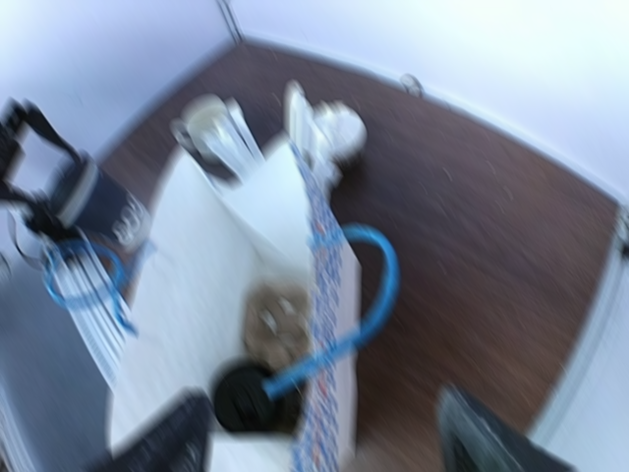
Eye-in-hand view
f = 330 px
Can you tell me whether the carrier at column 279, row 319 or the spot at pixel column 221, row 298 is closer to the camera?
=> the spot at pixel column 221, row 298
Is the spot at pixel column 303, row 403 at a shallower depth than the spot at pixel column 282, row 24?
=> yes
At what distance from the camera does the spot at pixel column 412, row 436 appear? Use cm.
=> around 37.3 cm
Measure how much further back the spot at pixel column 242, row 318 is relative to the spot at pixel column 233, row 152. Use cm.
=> around 7.0 cm
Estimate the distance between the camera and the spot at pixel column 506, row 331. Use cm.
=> around 41.0 cm
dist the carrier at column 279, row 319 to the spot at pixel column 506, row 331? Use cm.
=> around 33.2 cm
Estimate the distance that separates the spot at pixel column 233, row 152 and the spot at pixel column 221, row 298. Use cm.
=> around 17.2 cm
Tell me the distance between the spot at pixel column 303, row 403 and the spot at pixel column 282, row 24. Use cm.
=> around 88.6 cm
